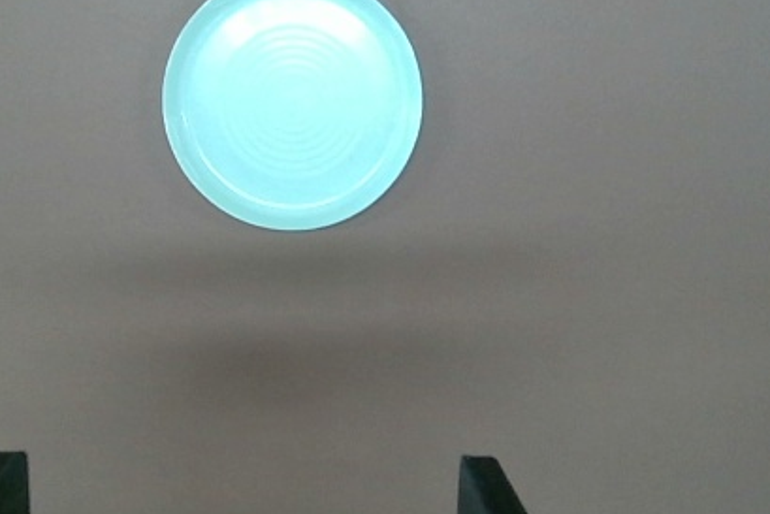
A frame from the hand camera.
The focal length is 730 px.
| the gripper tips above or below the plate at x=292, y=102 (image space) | below |
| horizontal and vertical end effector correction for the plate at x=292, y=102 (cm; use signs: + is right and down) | (1, -10) |
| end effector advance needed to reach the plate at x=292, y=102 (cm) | 38 |
